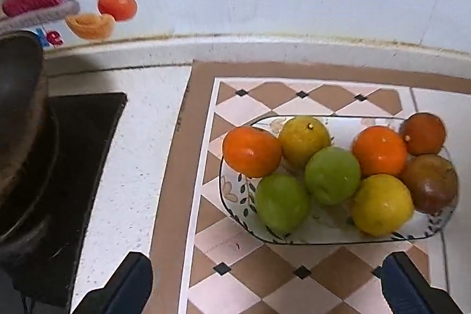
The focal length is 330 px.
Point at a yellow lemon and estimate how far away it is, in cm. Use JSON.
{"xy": [383, 207], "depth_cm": 29.7}
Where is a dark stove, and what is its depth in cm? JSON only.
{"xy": [7, 287], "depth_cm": 30.6}
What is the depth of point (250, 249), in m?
0.344
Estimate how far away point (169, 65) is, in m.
0.490
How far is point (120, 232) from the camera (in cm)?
35.5
